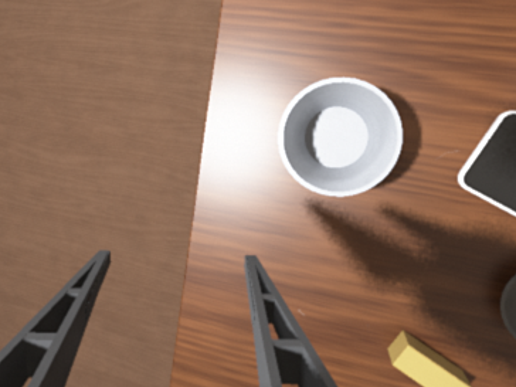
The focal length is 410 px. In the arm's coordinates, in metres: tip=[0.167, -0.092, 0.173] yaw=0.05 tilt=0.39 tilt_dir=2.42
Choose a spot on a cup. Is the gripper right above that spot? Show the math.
Cup: at (340, 136)
Going straight down, the gripper lands at: (263, 188)
Error right in the image: about 0.069 m
Error up in the image: about 0.054 m
Image right, in the arm's axes = (cos(yaw), sin(yaw)) = (cos(0.05), sin(0.05)) = (0.999, 0.050)
Image up, in the arm's axes = (-sin(yaw), cos(yaw)) = (-0.050, 0.999)
Move = error right * image right + error up * image up = 0.069 * (0.999, 0.050) + 0.054 * (-0.050, 0.999) = (0.066, 0.057) m
New position = tip + move = (0.167, -0.092) + (0.066, 0.057) = (0.233, -0.035) m
Length of the move = sqrt(0.066^2 + 0.057^2) = 0.087 m
Lined up (within 0.02 m)? 0.087 >= 0.02, so no
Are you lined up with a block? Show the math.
Block: at (430, 369)
Going straight down, the gripper lands at: (263, 188)
Error right in the image: about 0.152 m
Error up in the image: about -0.139 m
Image right, in the arm's axes = (cos(yaw), sin(yaw)) = (cos(0.05), sin(0.05)) = (0.999, 0.050)
Image up, in the arm's axes = (-sin(yaw), cos(yaw)) = (-0.050, 0.999)
Move = error right * image right + error up * image up = 0.152 * (0.999, 0.050) + (-0.139) * (-0.050, 0.999) = (0.159, -0.131) m
New position = tip + move = (0.167, -0.092) + (0.159, -0.131) = (0.326, -0.223) m
Length of the move = sqrt(0.159^2 + (-0.131)^2) = 0.206 m
Lined up (within 0.02 m)? 0.206 >= 0.02, so no
